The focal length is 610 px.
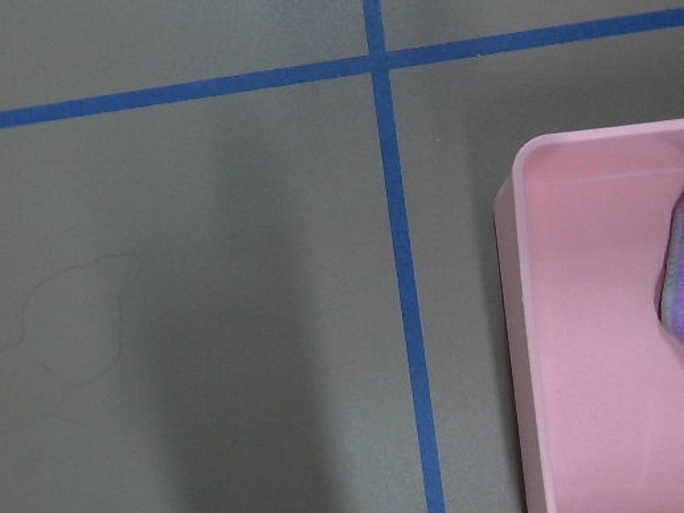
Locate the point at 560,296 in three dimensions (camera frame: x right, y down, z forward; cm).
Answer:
(12.3, 2.3, 34.3)

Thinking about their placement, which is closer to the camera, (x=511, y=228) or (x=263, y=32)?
(x=511, y=228)

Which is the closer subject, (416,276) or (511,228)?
(511,228)

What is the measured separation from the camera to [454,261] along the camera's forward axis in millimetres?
350

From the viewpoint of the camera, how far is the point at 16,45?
368mm

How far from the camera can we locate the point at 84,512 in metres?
0.36

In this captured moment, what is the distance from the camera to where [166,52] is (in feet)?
1.19

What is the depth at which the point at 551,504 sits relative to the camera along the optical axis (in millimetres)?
245

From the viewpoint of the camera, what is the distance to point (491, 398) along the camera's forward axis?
1.143 ft

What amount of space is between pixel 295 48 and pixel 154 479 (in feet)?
0.87

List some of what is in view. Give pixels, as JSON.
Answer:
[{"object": "pink tray", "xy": [547, 385]}]

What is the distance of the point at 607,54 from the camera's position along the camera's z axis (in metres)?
0.34

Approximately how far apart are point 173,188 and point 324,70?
0.366 ft

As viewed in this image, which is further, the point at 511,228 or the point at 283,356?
the point at 283,356

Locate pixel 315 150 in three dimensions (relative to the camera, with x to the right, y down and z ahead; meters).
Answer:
(-0.015, -0.062, 0.355)

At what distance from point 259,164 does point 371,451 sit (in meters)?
0.18

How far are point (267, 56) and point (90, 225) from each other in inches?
5.69

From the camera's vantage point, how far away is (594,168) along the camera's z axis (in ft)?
1.06
